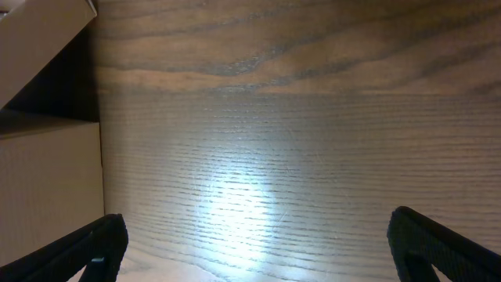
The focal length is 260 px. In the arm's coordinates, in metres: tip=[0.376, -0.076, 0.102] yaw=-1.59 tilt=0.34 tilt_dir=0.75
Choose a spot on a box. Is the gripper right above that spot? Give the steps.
Box: at (51, 171)
Going straight down, the gripper lands at: (283, 158)
Error right in the picture ≈ -0.182 m
Error up in the picture ≈ -0.011 m
Picture right, in the arm's axes = (cos(yaw), sin(yaw)) = (cos(-1.59), sin(-1.59)) = (-0.019, -1.000)
Picture up, in the arm's axes = (-sin(yaw), cos(yaw)) = (1.000, -0.019)
Move = error right · picture right + error up · picture up = -0.182 · (-0.019, -1.000) + (-0.011) · (1.000, -0.019) = (-0.008, 0.182) m
New position = tip + move = (0.376, -0.076) + (-0.008, 0.182) = (0.368, 0.106) m
Length of the move = √((-0.008)² + 0.182²) = 0.182 m
Lined up (within 0.02 m)? 0.182 ≥ 0.02, so no
